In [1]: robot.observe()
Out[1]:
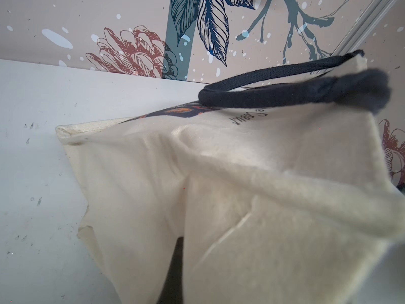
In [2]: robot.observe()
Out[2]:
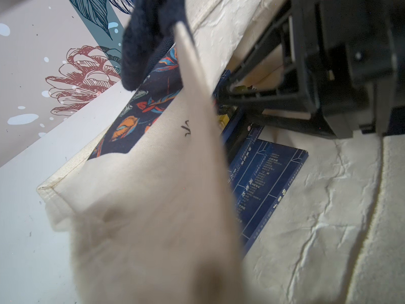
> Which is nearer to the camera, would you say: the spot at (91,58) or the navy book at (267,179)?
The navy book at (267,179)
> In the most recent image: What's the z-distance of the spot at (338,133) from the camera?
12.8 centimetres
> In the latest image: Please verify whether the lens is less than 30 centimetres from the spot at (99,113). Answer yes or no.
No
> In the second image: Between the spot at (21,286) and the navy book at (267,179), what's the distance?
38.9 centimetres
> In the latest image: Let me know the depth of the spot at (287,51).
11.3 centimetres
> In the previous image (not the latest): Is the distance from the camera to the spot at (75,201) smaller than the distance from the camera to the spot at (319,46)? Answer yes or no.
Yes
